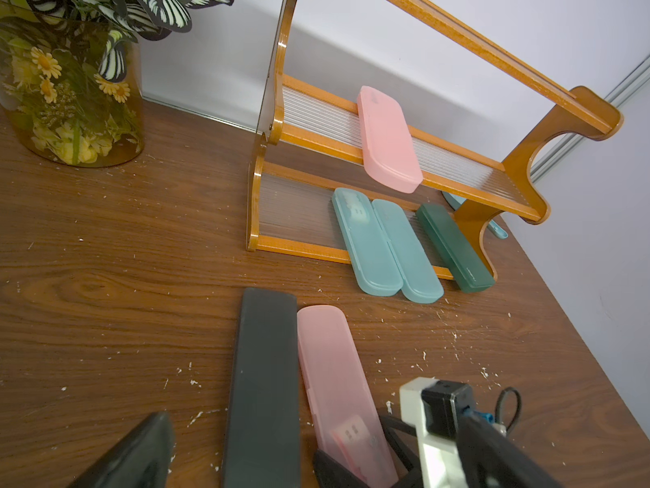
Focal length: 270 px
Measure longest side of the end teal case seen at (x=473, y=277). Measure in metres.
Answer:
It's 0.194 m long.
